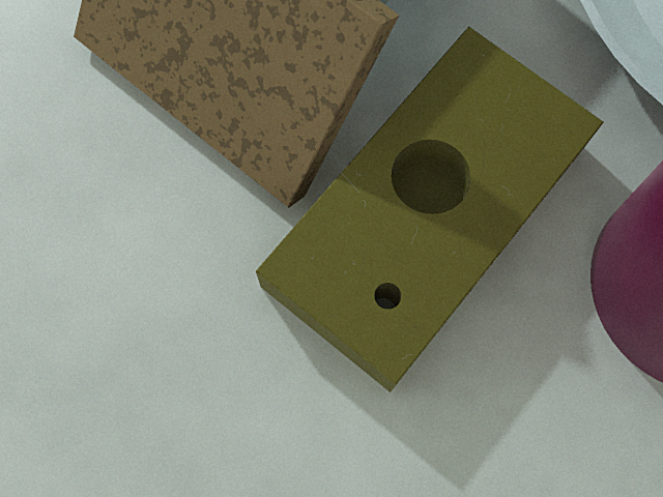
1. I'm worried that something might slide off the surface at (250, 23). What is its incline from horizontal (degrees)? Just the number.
53
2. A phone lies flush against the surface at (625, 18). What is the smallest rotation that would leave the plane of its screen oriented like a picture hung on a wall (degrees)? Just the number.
58
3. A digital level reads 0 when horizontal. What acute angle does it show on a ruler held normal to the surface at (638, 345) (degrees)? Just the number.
2
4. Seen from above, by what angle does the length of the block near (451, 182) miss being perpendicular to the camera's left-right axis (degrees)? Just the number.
38
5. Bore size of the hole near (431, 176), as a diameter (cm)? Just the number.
3
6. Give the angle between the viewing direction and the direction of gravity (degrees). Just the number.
16
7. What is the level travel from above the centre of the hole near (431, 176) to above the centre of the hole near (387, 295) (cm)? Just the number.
4
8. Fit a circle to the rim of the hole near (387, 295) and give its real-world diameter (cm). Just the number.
1
